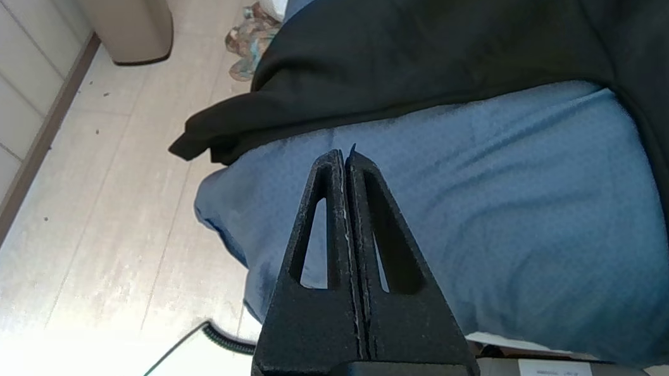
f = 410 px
The z-distance from the camera to the surface at (188, 187) is 104.9 cm.
Between the surface at (347, 117) and the surface at (64, 353), the object deeper in the scene is the surface at (64, 353).
From where the picture was taken, the surface at (568, 335) is about 42.4 cm away.
The vector from the surface at (568, 335) to the surface at (159, 162) has a length of 96.3 cm.
Measured point to point, the surface at (64, 353) and the surface at (347, 117) are 92.8 cm apart.
As far as I can tell, the surface at (159, 162) is 105.6 cm from the camera.
